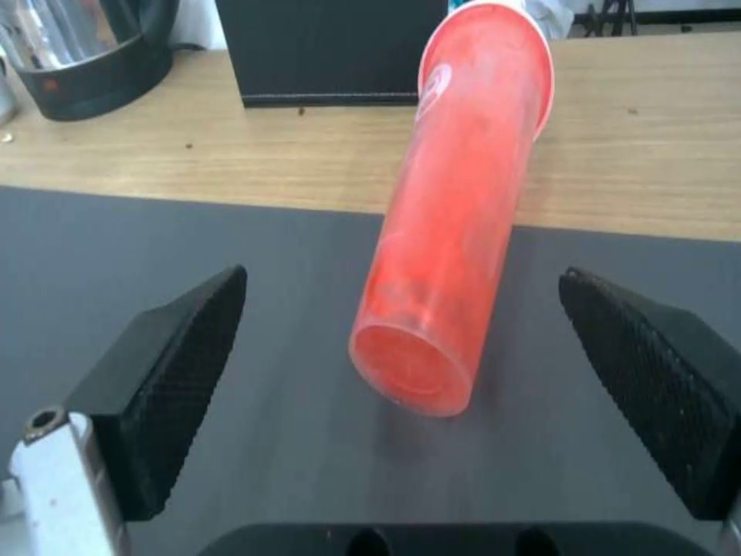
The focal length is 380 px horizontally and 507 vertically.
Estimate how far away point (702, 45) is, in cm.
36.3
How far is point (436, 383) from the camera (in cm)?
15.7
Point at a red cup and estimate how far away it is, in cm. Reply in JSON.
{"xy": [421, 327], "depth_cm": 14.2}
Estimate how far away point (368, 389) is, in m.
0.193
